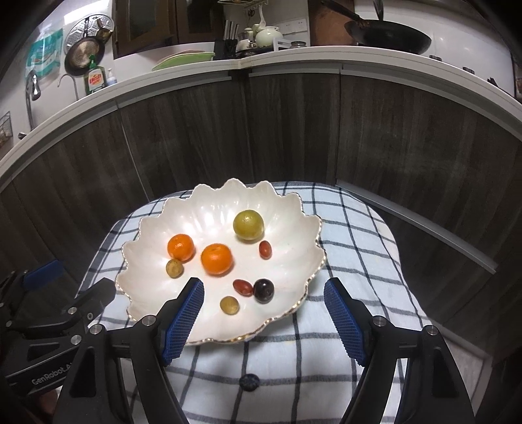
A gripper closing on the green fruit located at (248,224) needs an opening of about 4.9cm.
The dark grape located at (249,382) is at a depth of 15.8cm.
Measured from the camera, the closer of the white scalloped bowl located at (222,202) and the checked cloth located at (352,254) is the checked cloth.
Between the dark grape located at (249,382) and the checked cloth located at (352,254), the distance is 23.0cm.
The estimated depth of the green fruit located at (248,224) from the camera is 30.2cm.
